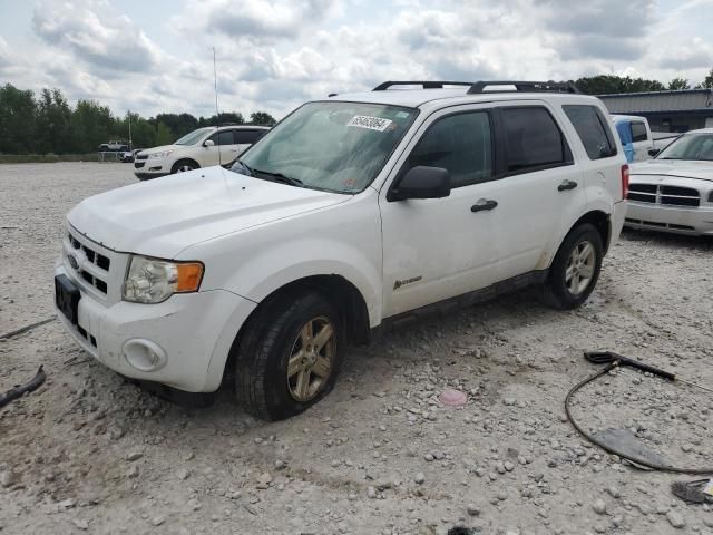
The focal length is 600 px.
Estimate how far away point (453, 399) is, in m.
3.78
